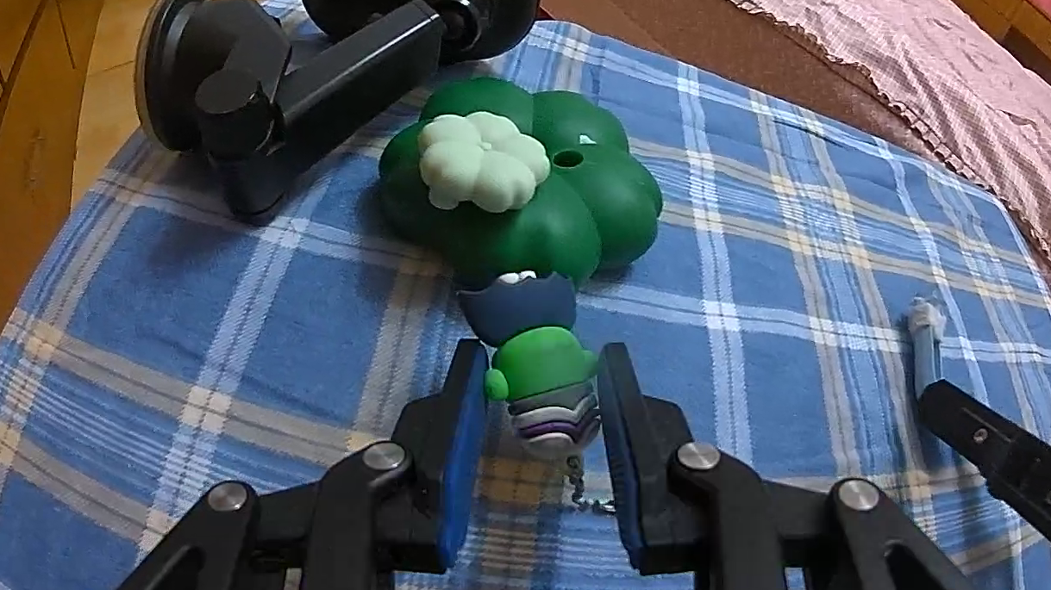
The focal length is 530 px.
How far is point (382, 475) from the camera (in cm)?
7.2
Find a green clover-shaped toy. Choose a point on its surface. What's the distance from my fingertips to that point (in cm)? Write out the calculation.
Where the fingertips would meet: pixel (547, 359), depth ~ 13.1 cm
Green clover-shaped toy: pixel (504, 177), depth ~ 14.2 cm
Ahead = object depth - fingertip depth = 14.2 - 13.1 = 1.1 cm
Right of the fingertips ~ -1.2 cm
Down from the fingertips ~ -4.7 cm
Straight-line distance = sqrt(ahead**2 + right**2 + down**2) = sqrt(1.1**2 + (-1.2)**2 + (-4.7)**2) = 5.0 cm
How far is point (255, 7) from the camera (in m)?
0.15
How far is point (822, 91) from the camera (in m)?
0.71
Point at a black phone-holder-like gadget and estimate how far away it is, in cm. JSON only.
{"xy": [260, 115], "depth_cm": 13.0}
